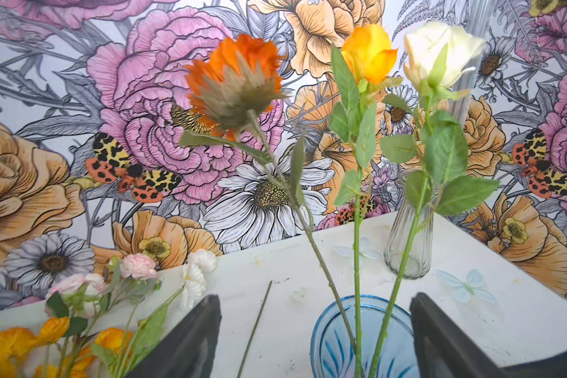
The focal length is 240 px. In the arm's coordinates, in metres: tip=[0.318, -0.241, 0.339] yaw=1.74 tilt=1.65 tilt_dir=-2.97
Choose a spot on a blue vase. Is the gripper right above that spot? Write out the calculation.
Blue vase: at (333, 360)
Going straight down, the gripper lands: below the picture
Gap right in the picture ~ 0.022 m
Gap up in the picture ~ 0.068 m
Picture right, in the arm's axes = (cos(yaw), sin(yaw)) = (cos(1.74), sin(1.74)) = (-0.168, 0.986)
Picture up, in the arm's axes = (-sin(yaw), cos(yaw)) = (-0.986, -0.168)
Move = gap right * picture right + gap up * picture up = 0.022 * (-0.168, 0.986) + 0.068 * (-0.986, -0.168) = (-0.071, 0.010) m
Target = tip + move = (0.318, -0.241) + (-0.071, 0.010) = (0.247, -0.231) m
Distance to move = sqrt((-0.071)**2 + 0.010**2) = 0.072 m
Lined up (within 0.02 m)? 0.072 >= 0.02, so no
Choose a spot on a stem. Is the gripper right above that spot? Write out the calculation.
Stem: at (383, 333)
Going straight down, the gripper lands: below the picture
Gap right in the picture ~ 0.066 m
Gap up in the picture ~ 0.080 m
Picture right, in the arm's axes = (cos(yaw), sin(yaw)) = (cos(1.74), sin(1.74)) = (-0.168, 0.986)
Picture up, in the arm's axes = (-sin(yaw), cos(yaw)) = (-0.986, -0.168)
Move = gap right * picture right + gap up * picture up = 0.066 * (-0.168, 0.986) + 0.080 * (-0.986, -0.168) = (-0.090, 0.052) m
Target = tip + move = (0.318, -0.241) + (-0.090, 0.052) = (0.228, -0.189) m
Distance to move = sqrt((-0.090)**2 + 0.052**2) = 0.104 m
Lined up (within 0.02 m)? 0.104 >= 0.02, so no
